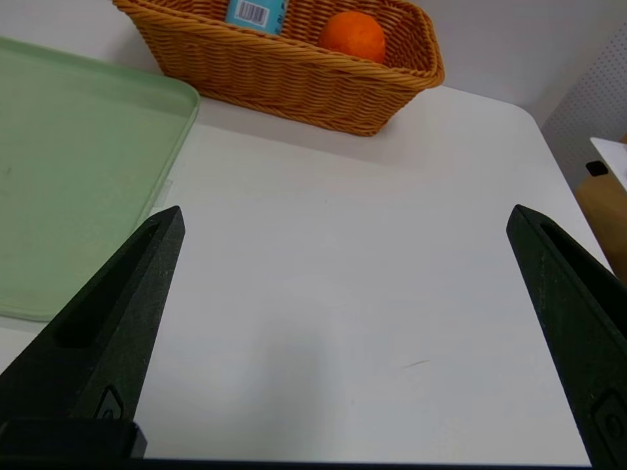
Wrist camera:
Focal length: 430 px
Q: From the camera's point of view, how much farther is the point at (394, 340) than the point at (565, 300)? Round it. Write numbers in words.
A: Nineteen centimetres.
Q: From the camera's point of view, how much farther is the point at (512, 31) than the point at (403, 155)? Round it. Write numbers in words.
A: Eight centimetres.
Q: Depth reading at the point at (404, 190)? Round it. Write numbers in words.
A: Forty centimetres.
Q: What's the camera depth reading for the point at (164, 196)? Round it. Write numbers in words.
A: Thirty-three centimetres.
